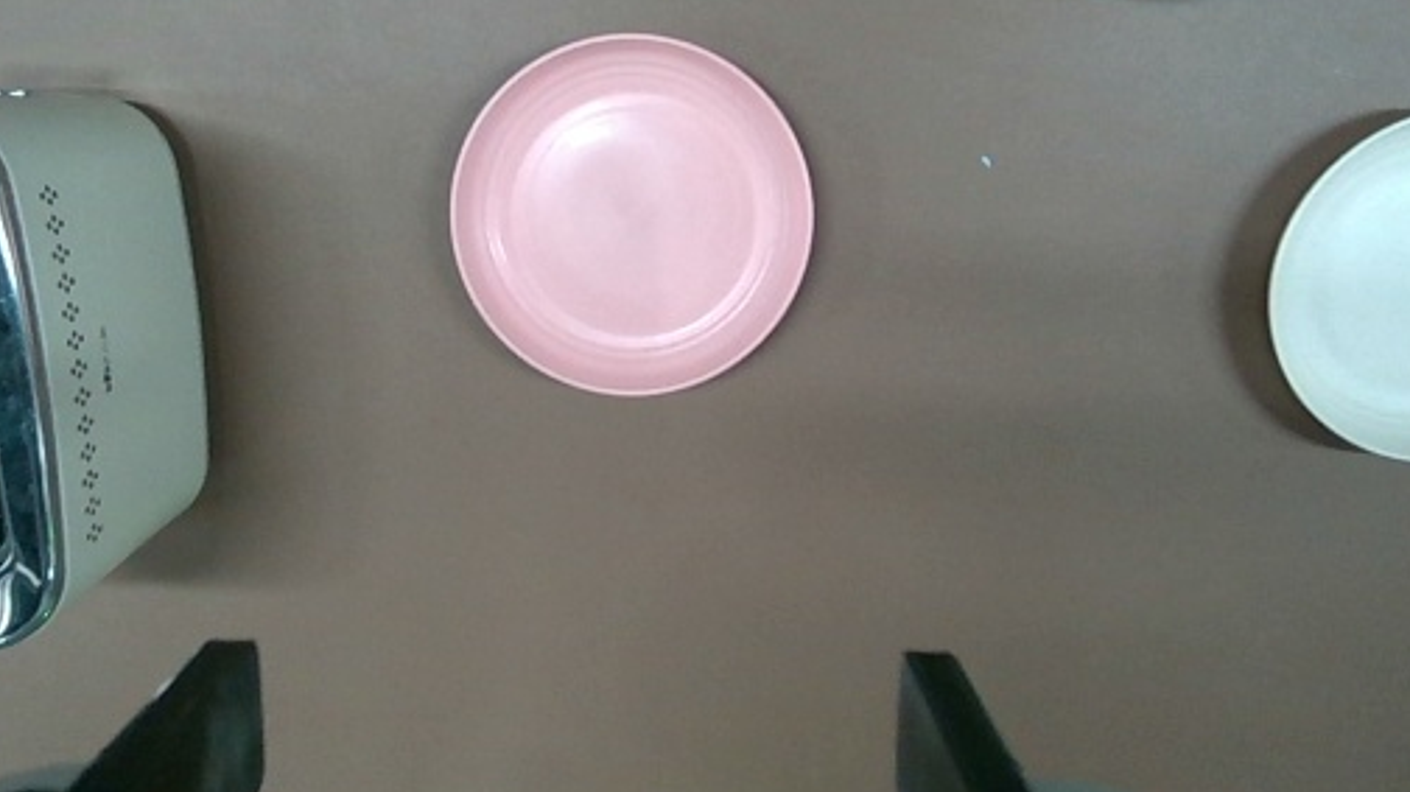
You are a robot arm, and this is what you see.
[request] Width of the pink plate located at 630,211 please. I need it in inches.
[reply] 7.9 in
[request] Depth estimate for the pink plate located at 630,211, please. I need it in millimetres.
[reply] 612 mm
